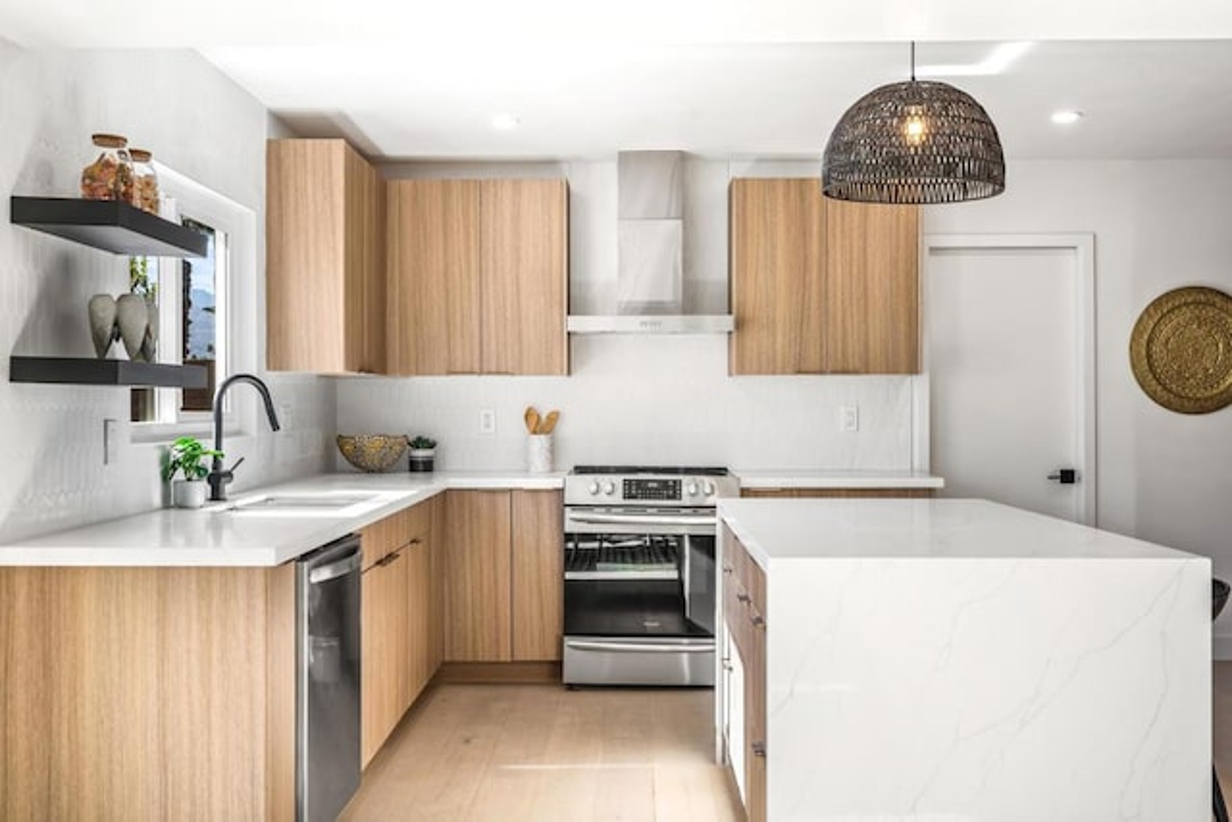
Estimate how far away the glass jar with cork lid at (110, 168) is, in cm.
245.3
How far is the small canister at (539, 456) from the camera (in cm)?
482.0
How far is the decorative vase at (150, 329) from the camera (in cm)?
266.4
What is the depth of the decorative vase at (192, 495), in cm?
305.3
